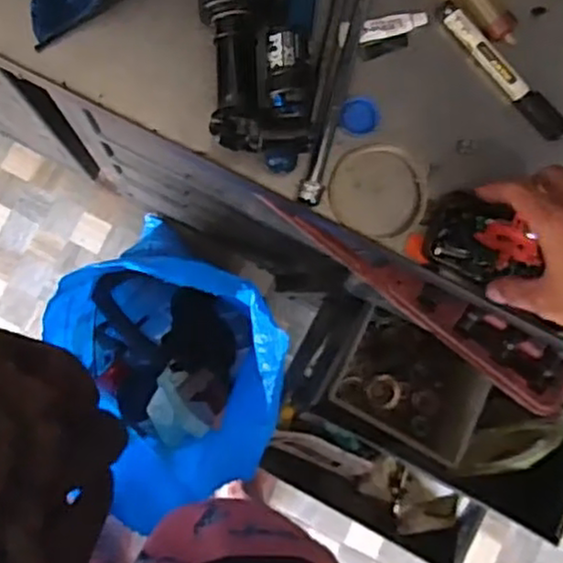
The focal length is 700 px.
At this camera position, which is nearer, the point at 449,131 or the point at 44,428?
the point at 44,428

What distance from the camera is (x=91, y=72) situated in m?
0.54

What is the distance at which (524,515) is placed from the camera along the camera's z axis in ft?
2.86

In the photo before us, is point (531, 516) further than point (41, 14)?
Yes

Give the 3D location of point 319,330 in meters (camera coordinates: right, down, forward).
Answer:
(0.053, 0.070, 1.095)

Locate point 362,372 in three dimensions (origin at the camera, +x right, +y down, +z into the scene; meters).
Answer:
(0.102, 0.115, 0.963)

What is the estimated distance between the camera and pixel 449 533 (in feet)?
3.62

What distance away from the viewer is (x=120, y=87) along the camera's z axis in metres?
0.54

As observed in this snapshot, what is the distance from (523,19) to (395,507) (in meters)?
0.74

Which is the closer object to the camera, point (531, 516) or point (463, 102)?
point (463, 102)

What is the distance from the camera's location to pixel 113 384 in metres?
1.15

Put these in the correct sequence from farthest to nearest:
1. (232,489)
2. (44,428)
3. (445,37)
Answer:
1. (232,489)
2. (445,37)
3. (44,428)

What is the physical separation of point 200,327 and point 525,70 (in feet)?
2.15

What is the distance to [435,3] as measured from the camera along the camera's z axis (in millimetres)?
572

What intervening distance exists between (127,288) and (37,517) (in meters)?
0.84

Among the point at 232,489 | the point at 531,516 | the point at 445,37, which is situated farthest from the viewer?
the point at 232,489

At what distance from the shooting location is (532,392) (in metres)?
0.65

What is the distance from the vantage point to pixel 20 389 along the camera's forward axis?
0.39 m

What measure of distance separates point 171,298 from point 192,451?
239 mm

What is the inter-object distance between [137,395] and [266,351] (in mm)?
360

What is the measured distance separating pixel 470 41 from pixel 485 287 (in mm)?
198

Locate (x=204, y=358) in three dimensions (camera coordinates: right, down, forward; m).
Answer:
(-0.122, 0.117, 1.113)

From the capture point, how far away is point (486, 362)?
65.3cm
